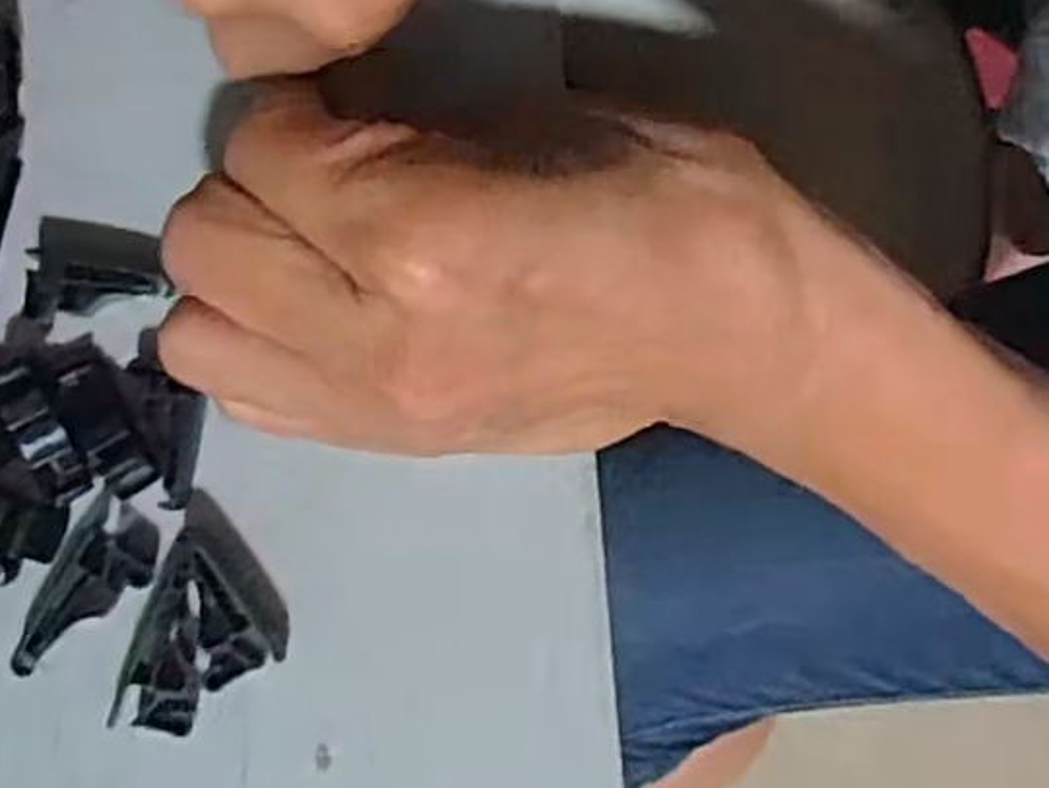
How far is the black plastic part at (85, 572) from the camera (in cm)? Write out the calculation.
Edge pixels: (131, 505), (23, 677)
Actual span: about 3.9 cm
Span in pixels = sqrt((131 - 23)^2 + (677 - 505)^2) = 203 px
Focal length: about 1200 px
Distance from the camera = focal length * actual span / span in pixels = 1200 * 3.9 / 203 = 23.1 cm
